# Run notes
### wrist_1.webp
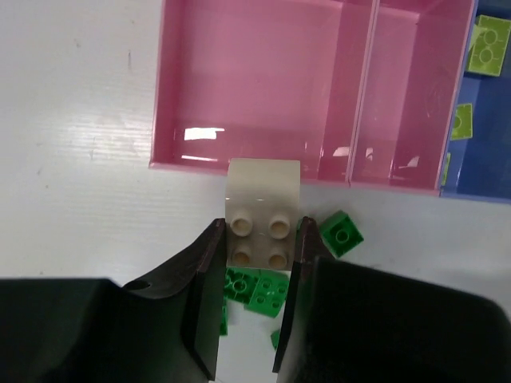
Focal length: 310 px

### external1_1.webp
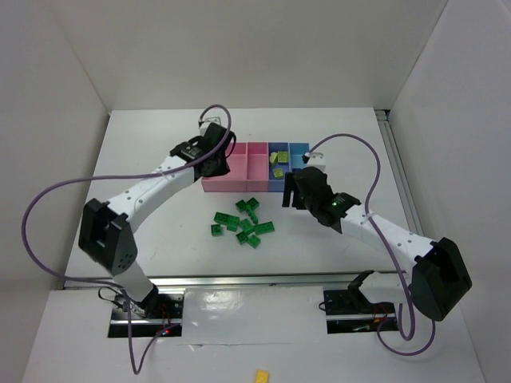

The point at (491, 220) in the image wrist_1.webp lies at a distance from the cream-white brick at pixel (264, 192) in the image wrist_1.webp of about 32 cm.
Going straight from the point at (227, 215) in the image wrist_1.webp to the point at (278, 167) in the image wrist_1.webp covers 3 cm.
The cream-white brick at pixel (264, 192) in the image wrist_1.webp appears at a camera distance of 14 cm.
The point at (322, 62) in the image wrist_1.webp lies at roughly 29 cm from the camera.
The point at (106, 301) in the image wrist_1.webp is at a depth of 4 cm.
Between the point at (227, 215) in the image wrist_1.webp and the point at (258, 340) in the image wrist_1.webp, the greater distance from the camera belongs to the point at (258, 340) in the image wrist_1.webp.
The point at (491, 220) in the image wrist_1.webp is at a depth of 33 cm.
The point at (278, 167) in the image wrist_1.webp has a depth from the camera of 15 cm.
